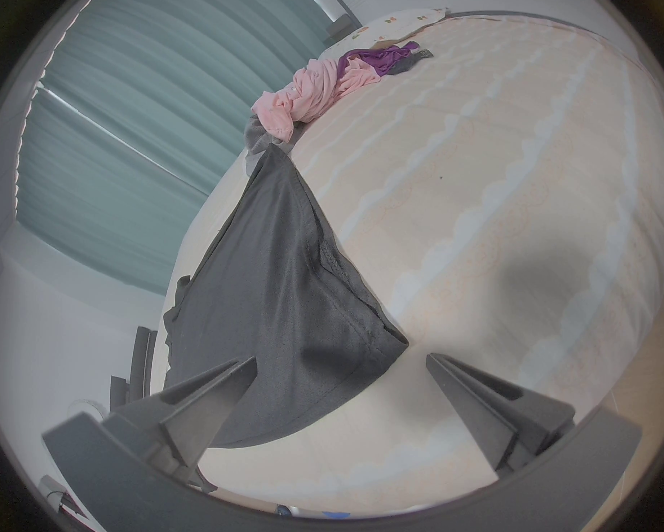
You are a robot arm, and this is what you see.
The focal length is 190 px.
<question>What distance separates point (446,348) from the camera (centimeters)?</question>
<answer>8.0 cm.</answer>
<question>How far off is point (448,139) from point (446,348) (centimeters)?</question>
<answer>16.1 cm.</answer>
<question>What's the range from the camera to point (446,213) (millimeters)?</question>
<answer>106 mm.</answer>
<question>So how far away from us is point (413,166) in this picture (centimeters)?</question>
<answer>13.7 cm.</answer>
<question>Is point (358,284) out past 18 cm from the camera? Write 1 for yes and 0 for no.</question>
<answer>0</answer>
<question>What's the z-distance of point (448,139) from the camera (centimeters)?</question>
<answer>12.4 cm.</answer>
